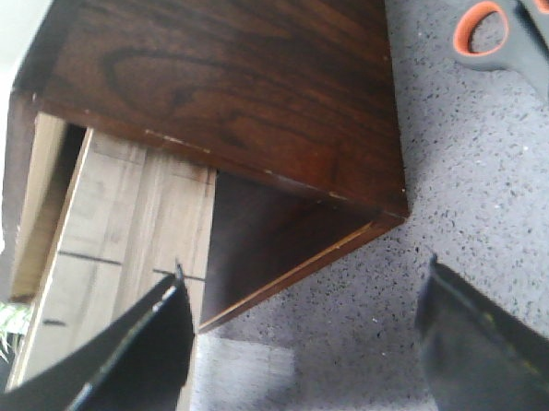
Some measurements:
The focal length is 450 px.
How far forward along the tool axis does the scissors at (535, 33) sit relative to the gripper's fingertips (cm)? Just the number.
12.6
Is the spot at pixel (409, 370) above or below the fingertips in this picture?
Below.
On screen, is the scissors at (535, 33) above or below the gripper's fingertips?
Above.
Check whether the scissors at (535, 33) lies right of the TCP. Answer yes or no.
Yes.
